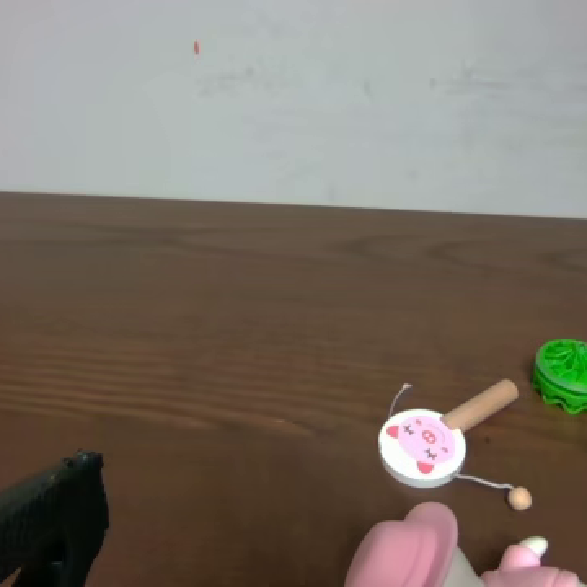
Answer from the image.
Operator: If a spotlight sweeping sideways lit the pink toy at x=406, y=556 first and then the green disc, which way was it moving, right or left?
Robot: right
Operator: A guess about which side of the pink toy the green disc is on turned out incorrect. Which side was guessed, left or right?
Robot: left
Operator: If the camera were focused on the pink toy, would switching to the green disc mean focusing farther away?
Robot: yes
Operator: To stretch a string straight from the camera to one object, which needs the shorter string, the green disc or the pink toy?
Robot: the pink toy
